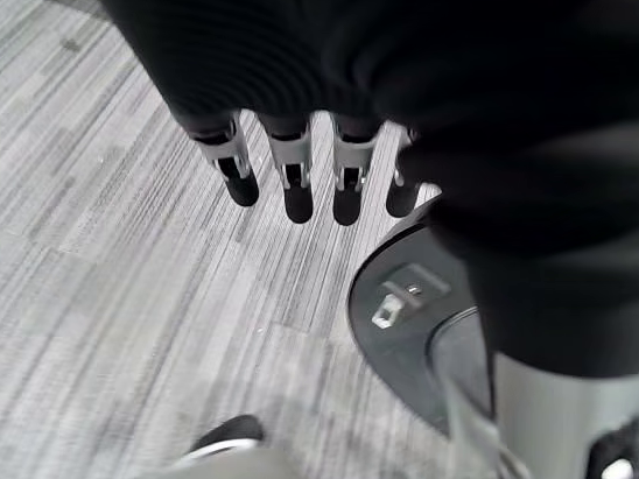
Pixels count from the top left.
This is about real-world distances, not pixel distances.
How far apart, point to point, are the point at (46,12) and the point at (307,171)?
87.6 cm

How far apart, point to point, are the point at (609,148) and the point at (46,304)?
66.0 cm

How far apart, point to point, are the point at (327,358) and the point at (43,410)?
39.2 cm

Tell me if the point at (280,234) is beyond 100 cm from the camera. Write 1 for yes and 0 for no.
0

